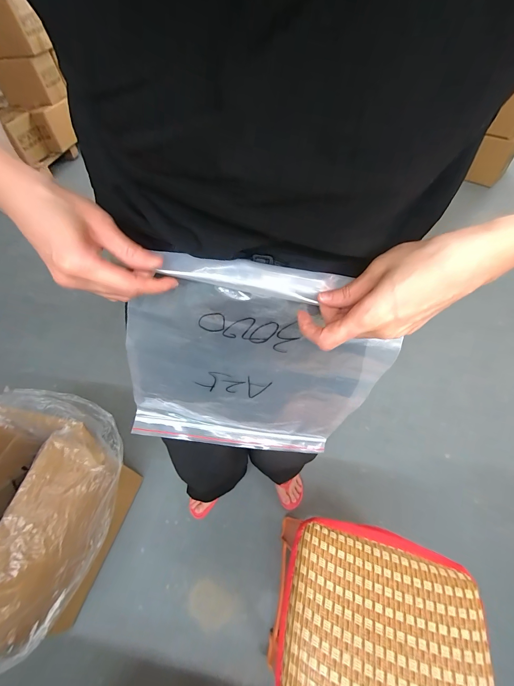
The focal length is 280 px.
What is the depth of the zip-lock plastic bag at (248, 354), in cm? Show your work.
Edges: (125, 345), (402, 345)
Actual span: about 33.4 cm
Apparent span = 402 - 125 = 277 px
Distance = focal length * actual span / apparent span = 280 * 33.4 / 277 = 33.8 cm
